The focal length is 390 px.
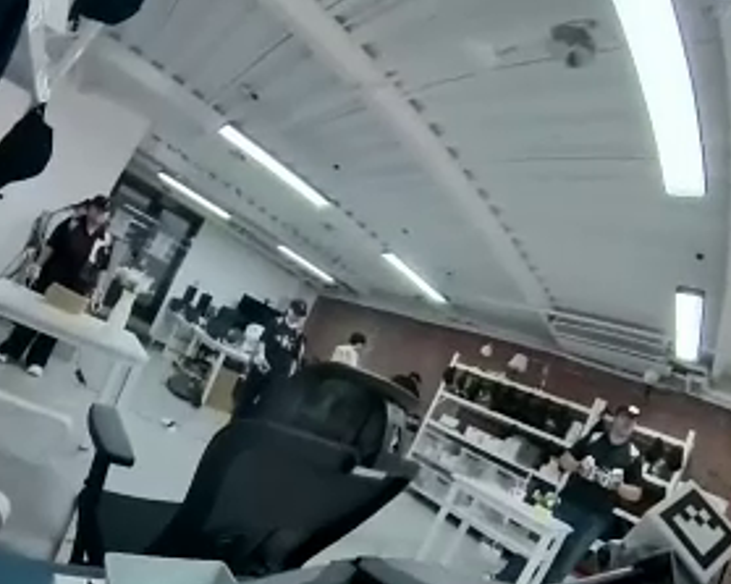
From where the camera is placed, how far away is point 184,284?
463.5 centimetres

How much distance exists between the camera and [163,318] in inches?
176.03

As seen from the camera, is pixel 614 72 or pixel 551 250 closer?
pixel 614 72

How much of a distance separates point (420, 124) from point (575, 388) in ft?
10.752

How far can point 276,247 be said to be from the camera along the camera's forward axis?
4.863 m

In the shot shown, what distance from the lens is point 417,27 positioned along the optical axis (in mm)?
2069

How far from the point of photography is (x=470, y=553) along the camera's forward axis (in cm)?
324.1

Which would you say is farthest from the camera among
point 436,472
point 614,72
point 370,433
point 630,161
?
point 436,472

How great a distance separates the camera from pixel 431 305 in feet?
16.823

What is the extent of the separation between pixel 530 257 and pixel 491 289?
2.973 ft

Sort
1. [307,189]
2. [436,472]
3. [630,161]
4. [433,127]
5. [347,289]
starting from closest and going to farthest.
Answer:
[630,161], [433,127], [307,189], [436,472], [347,289]

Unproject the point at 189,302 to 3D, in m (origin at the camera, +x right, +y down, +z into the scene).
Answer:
(-2.119, 0.089, 4.541)

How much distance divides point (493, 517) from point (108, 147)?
5374 millimetres

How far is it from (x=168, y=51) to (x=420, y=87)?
7.441 feet

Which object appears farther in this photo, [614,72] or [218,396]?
[218,396]

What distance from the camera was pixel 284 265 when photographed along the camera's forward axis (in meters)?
4.954

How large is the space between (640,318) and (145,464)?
459.7 cm

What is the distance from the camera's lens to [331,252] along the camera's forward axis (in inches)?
198.45

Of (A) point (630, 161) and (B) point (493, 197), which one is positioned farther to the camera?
(B) point (493, 197)

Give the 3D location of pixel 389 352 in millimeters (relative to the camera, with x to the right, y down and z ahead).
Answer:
(301, 754, 4924)

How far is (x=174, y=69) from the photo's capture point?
3.328m

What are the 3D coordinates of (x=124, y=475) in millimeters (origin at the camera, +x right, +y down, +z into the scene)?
(-1501, 1103, 2029)

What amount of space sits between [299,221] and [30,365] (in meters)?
3.515
